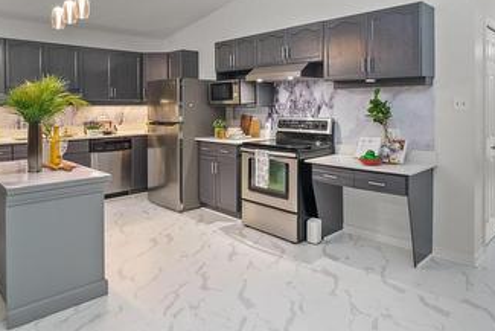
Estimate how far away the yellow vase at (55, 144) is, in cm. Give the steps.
Edge pixels: (56, 125), (54, 168)
Actual size ~ 34.1 cm
Apparent size = sqrt((56 - 54)**2 + (168 - 125)**2) = 43 px
Focal length ~ 370 px
Depth = focal length * actual size / apparent size = 370 * 34.1 / 43 = 293.4 cm
